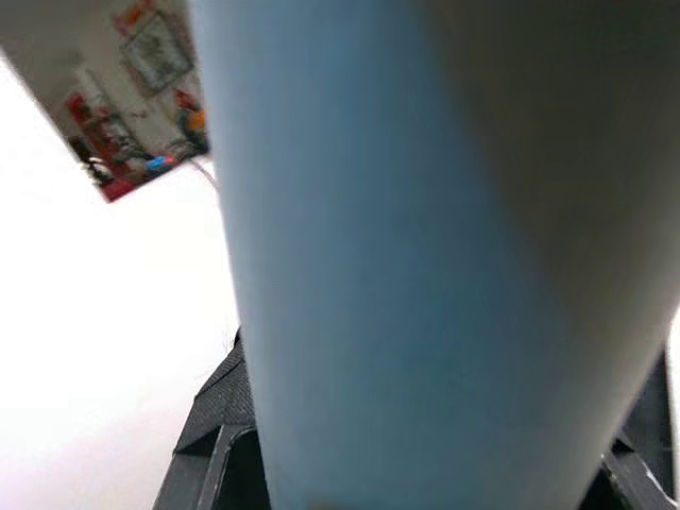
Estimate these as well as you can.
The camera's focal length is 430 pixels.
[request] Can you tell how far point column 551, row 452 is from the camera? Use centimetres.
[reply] 5.7 centimetres.
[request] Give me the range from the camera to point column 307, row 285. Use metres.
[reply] 0.047 metres.
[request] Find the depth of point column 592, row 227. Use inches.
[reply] 1.6 inches.
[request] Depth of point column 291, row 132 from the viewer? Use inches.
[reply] 1.6 inches.
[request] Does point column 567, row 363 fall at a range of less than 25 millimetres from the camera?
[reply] No.
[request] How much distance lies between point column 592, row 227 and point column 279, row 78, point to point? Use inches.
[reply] 1.3 inches.
